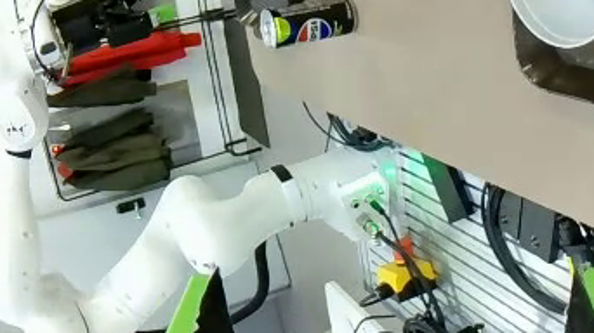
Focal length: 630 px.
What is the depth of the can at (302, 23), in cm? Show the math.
Real size ≈ 12.6 cm
Edge pixels: (259, 31), (355, 14)
Apparent size = √((355 - 259)² + (31 - 14)²) = 97 px
Depth = focal length × real size / apparent size = 630 × 12.6 / 97 = 81.8 cm
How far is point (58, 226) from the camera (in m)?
4.052
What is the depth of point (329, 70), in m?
0.926
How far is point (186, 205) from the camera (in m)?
1.001
